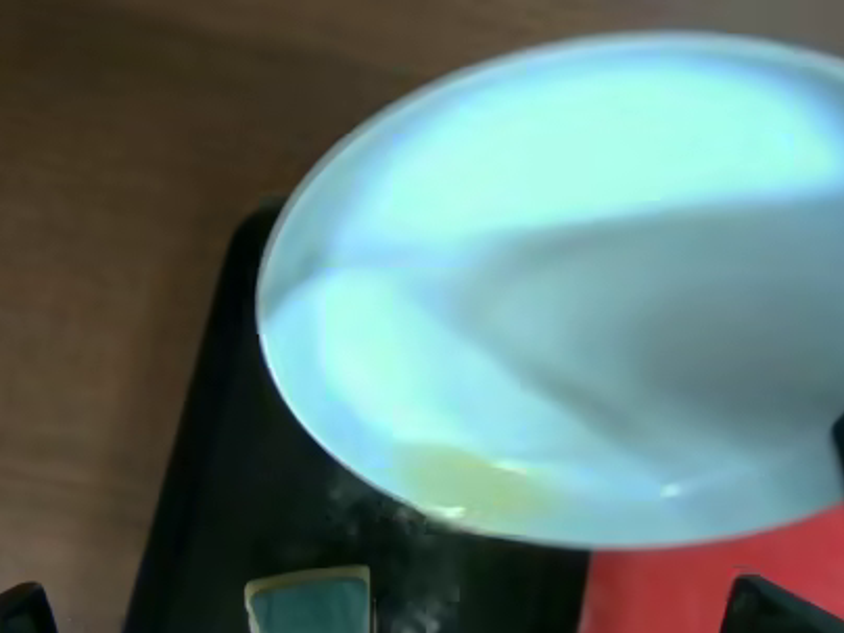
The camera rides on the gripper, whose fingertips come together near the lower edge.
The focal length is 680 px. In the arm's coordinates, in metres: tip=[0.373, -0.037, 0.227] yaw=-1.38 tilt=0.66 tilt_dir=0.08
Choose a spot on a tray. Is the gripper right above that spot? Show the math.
Tray: at (264, 512)
Going straight down, the gripper lands at: (349, 546)
Offset right in the picture ~ -0.040 m
Offset up in the picture ~ 0.015 m
Picture right, in the arm's axes = (cos(yaw), sin(yaw)) = (cos(-1.38), sin(-1.38)) = (0.190, -0.982)
Picture up, in the arm's axes = (-sin(yaw), cos(yaw)) = (0.982, 0.190)
Move = offset right * picture right + offset up * picture up = -0.040 * (0.190, -0.982) + 0.015 * (0.982, 0.190) = (0.007, 0.042) m
Target = tip + move = (0.373, -0.037) + (0.007, 0.042) = (0.380, 0.005) m
Distance to move = sqrt(0.007**2 + 0.042**2) = 0.043 m
Lined up (within 0.02 m)? 0.043 >= 0.02, so no
